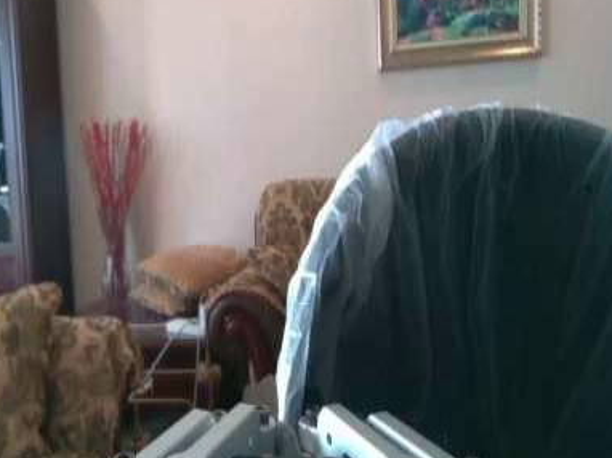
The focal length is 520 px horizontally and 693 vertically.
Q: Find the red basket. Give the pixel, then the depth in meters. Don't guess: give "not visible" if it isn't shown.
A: not visible
Q: How far off is the spot at pixel x=329, y=88 from whoever took this picture?
A: That's 2.75 m.
Q: What's nearer the camera in this picture, the spot at pixel x=138, y=39 or the bin near x=534, y=346? Don't guess: give "not visible" if it isn't shown.
A: It looks like the bin near x=534, y=346 is nearer.
Q: the depth at the spot at pixel x=442, y=149?
A: That's 0.25 m.
